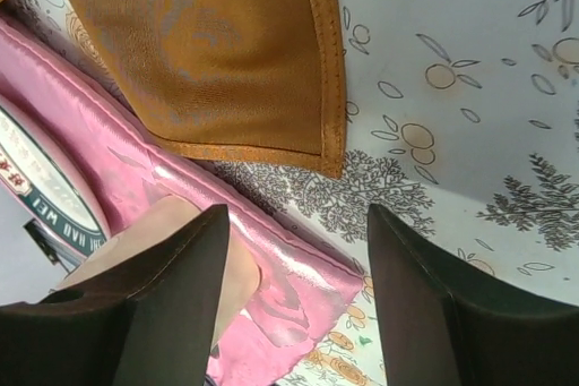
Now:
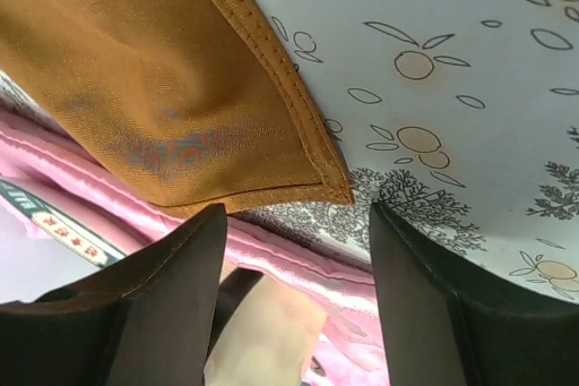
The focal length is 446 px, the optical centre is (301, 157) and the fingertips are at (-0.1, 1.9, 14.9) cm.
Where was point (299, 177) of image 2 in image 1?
[302, 145]
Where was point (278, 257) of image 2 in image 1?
[247, 214]
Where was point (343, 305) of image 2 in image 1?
[292, 269]
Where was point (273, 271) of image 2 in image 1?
[239, 225]
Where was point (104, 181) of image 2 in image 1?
[99, 104]
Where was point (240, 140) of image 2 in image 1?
[264, 99]
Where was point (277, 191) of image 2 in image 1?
[277, 152]
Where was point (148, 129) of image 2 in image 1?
[179, 66]
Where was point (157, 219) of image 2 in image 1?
[144, 152]
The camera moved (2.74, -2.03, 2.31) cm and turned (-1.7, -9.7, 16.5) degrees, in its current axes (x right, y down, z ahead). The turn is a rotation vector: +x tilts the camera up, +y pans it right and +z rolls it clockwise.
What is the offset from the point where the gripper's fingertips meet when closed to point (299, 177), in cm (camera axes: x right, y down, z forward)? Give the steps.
Match in image 1: (302, 145)
Lens distortion: small
Without the rotation = (302, 145) rotated by (1.7, 9.7, -16.5) degrees = (372, 121)
Parallax in x = 372 - 299 = 73 px
Pixels from centre = 372 - 301 = 71 px
Depth = (focal length × move right - pixels from centre × move ahead) / parallax = (446 × 2.74 - 71 × 2.31) / 73 = (1222.04 - 164.01) / 73 = 1058.03 / 73 = 14.5 cm
Right of the camera = (x - centre x) × depth / focal length = (299 - 301) × 14.5 / 446 = -0.1 cm
Down from the camera = (y - centre y) × depth / focal length = (177 - 157) × 14.5 / 446 = 0.7 cm
From the fingertips = (right, down, depth) - fingertips = (-0.1, 0.7, 14.5) - (-0.1, 1.9, 14.9) = (0.0, -1.2, -0.4) cm
Between the fingers? maybe
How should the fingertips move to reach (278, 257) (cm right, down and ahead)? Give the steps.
Match in image 1: (247, 214)
Lens distortion: small
Without the rotation = (247, 214) rotated by (1.7, 9.7, -16.5) degrees = (338, 203)
Parallax in x = 338 - 278 = 60 px
Pixels from centre = 338 - 301 = 37 px
Depth = (focal length × move right - pixels from centre × move ahead) / parallax = (446 × 2.74 - 37 × 2.31) / 60 = (1222.04 - 85.47) / 60 = 1136.57 / 60 = 18.9 cm
Right of the camera = (x - centre x) × depth / focal length = (278 - 301) × 18.9 / 446 = -1.0 cm
Down from the camera = (y - centre y) × depth / focal length = (257 - 157) × 18.9 / 446 = 4.2 cm
From the fingertips = (right, down, depth) - fingertips = (-1.0, 4.2, 18.9) - (-0.1, 1.9, 14.9) = (-0.9, 2.3, 4.0) cm
Between the fingers? no
